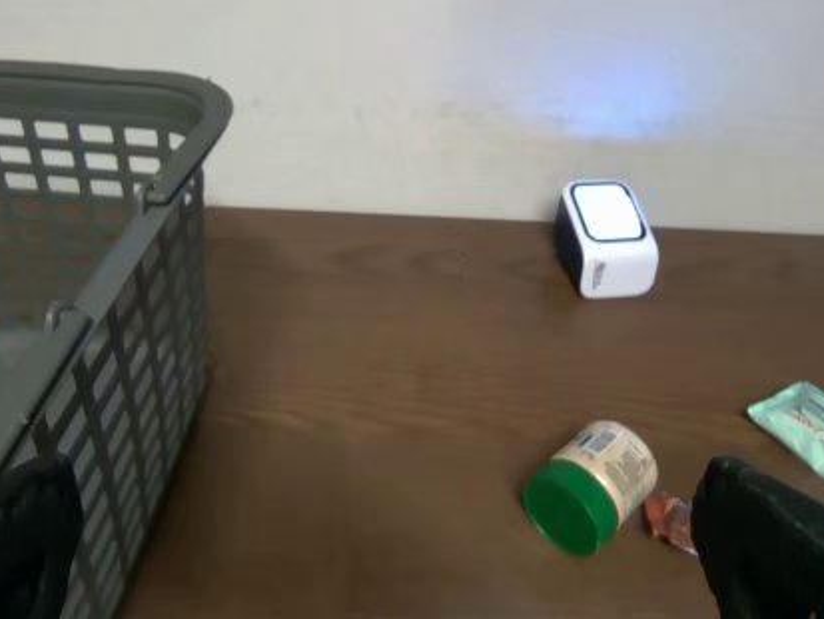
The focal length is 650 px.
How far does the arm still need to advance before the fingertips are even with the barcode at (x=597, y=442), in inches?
approx. 12.0 in

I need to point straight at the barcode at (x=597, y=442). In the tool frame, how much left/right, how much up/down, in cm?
16.2 cm to the right, then 26.2 cm down

